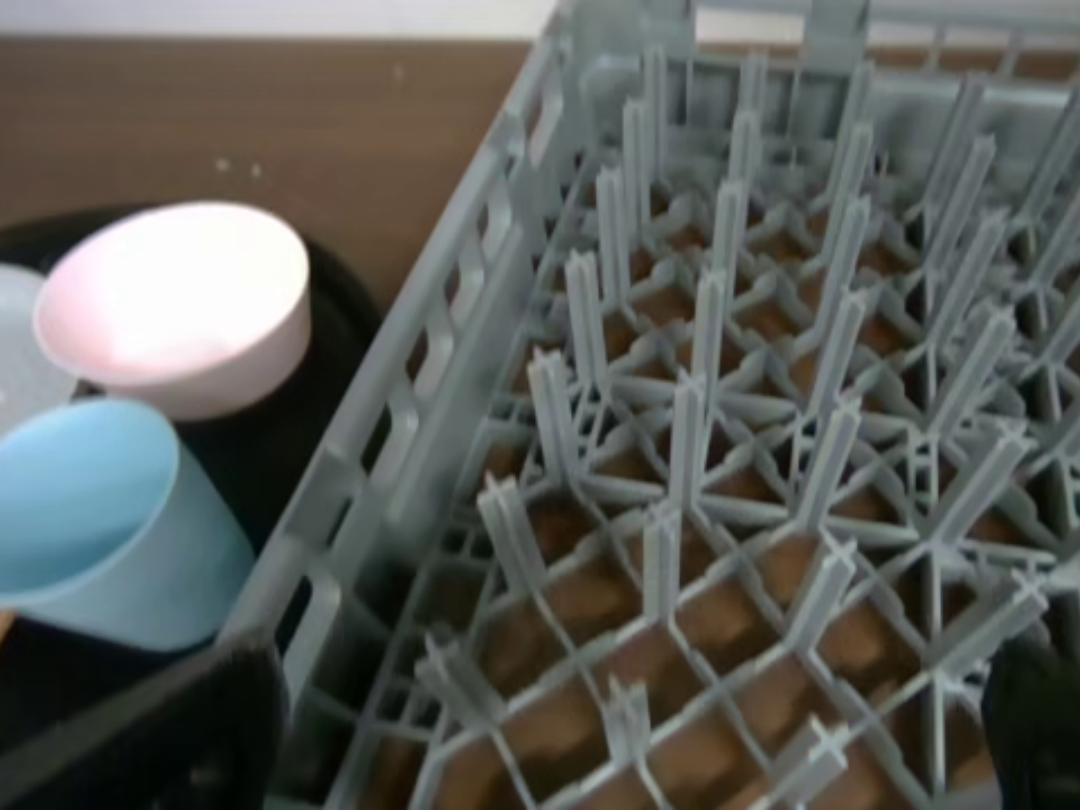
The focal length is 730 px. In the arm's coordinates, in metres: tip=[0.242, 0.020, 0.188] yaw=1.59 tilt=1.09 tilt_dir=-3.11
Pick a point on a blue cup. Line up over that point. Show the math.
Blue cup: pixel (70, 520)
Spot straight below the gripper: below the picture
Error right in the picture ≈ -0.221 m
Error up in the picture ≈ 0.103 m
Picture right, in the arm's axes = (cos(yaw), sin(yaw)) = (cos(1.59), sin(1.59)) = (-0.019, 1.000)
Picture up, in the arm's axes = (-sin(yaw), cos(yaw)) = (-1.000, -0.019)
Move = error right * picture right + error up * picture up = -0.221 * (-0.019, 1.000) + 0.103 * (-1.000, -0.019) = (-0.099, -0.223) m
Target = tip + move = (0.242, 0.020) + (-0.099, -0.223) = (0.143, -0.203) m
Length of the move = sqrt((-0.099)^2 + (-0.223)^2) = 0.244 m
Lined up to begin with (within 0.02 m)? 0.244 >= 0.02, so no
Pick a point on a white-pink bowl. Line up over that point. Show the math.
White-pink bowl: pixel (172, 304)
Spot straight below the gripper: below the picture
Error right in the picture ≈ -0.254 m
Error up in the picture ≈ 0.251 m
Picture right, in the arm's axes = (cos(yaw), sin(yaw)) = (cos(1.59), sin(1.59)) = (-0.019, 1.000)
Picture up, in the arm's axes = (-sin(yaw), cos(yaw)) = (-1.000, -0.019)
Move = error right * picture right + error up * picture up = -0.254 * (-0.019, 1.000) + 0.251 * (-1.000, -0.019) = (-0.246, -0.259) m
Target = tip + move = (0.242, 0.020) + (-0.246, -0.259) = (-0.004, -0.239) m
Length of the move = sqrt((-0.246)^2 + (-0.259)^2) = 0.357 m
Lined up to begin with (within 0.02 m)? 0.357 >= 0.02, so no
